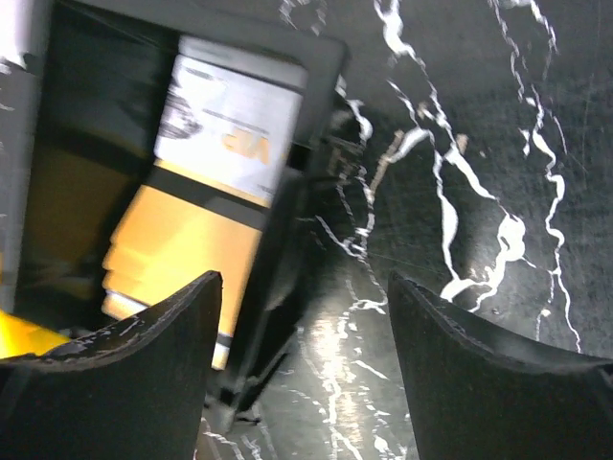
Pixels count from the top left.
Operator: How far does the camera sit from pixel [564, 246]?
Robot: 16.4 centimeters
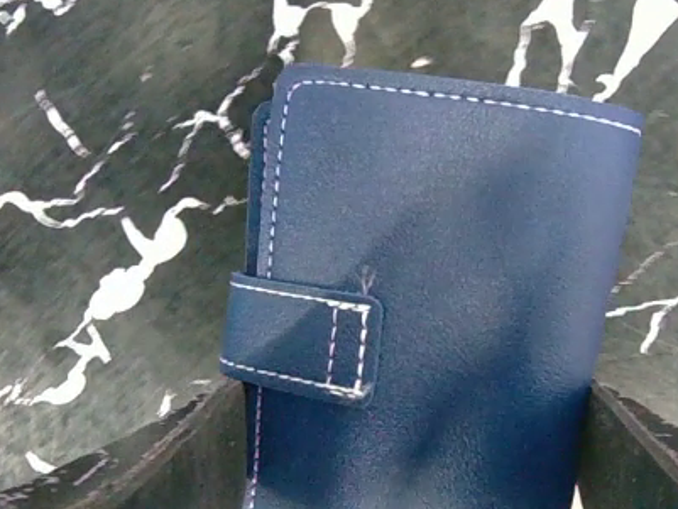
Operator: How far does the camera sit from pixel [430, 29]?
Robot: 14.4 centimeters
